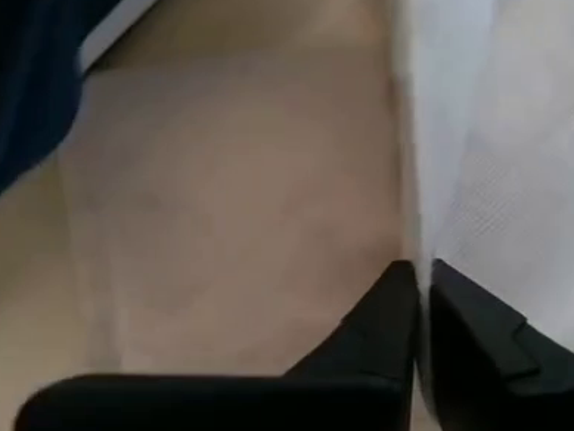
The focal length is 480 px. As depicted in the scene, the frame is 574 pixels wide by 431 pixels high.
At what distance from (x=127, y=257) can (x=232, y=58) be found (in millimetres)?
89

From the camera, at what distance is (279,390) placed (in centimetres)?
3.5

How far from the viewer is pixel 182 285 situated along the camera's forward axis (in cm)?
19.0

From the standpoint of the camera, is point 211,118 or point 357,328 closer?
point 357,328

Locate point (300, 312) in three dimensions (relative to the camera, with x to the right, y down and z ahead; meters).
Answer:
(0.006, 0.037, 0.184)

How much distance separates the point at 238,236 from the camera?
0.623 ft

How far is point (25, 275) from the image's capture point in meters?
0.198

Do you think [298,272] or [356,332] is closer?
[356,332]

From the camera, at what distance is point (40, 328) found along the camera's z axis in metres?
0.195

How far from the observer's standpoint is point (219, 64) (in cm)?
19.8

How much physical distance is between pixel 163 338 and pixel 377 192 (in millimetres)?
98

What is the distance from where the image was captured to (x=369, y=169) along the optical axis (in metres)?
0.186

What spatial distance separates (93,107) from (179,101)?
1.35 inches

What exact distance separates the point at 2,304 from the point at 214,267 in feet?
0.265

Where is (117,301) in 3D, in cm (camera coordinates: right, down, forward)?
(-6.3, 3.2, 19.3)

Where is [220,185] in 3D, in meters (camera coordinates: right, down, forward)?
(-0.025, -0.012, 0.193)

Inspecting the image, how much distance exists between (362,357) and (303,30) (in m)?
0.164

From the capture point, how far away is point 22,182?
8.00 inches

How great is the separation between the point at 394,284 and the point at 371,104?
0.385ft

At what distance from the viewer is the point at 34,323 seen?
0.196m

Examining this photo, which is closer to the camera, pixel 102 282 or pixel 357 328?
pixel 357 328
